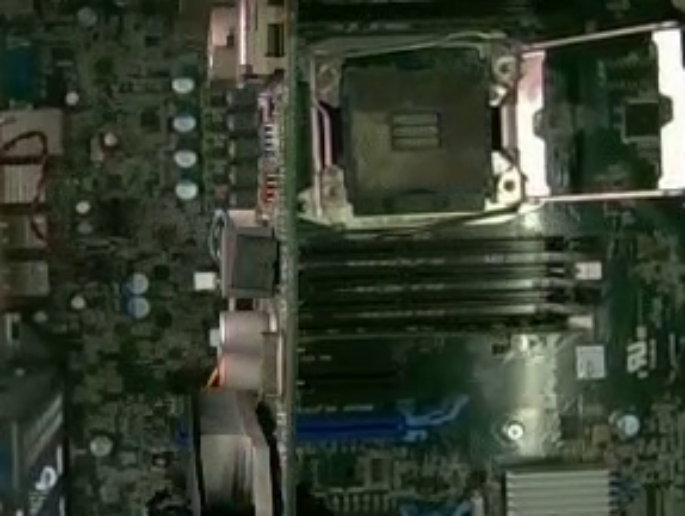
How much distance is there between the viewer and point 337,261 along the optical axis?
1.239ft

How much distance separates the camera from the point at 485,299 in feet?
1.265

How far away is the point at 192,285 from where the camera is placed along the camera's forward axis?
1.209ft

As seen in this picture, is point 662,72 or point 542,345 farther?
point 542,345

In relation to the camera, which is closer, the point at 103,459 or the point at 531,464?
the point at 103,459

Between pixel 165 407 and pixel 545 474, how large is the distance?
0.153 meters

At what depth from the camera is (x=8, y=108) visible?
1.107 feet

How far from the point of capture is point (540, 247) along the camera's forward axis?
0.389 m

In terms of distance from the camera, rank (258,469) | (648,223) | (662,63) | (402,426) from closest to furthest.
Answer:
(258,469), (662,63), (402,426), (648,223)

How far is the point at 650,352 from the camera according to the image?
1.312 feet

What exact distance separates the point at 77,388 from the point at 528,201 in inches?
7.58

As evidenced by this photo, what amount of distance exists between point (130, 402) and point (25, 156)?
10.6cm

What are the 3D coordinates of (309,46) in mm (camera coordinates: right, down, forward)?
(-14, -84, 375)

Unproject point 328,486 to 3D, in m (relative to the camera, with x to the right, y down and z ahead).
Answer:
(-0.007, 0.091, 0.380)

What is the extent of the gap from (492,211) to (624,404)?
0.096m

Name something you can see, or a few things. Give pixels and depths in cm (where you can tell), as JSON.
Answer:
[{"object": "CPU socket", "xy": [404, 125], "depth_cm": 38.1}, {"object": "gpu", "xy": [249, 361]}]

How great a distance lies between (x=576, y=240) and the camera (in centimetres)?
39.2

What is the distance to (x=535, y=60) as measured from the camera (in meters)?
0.377
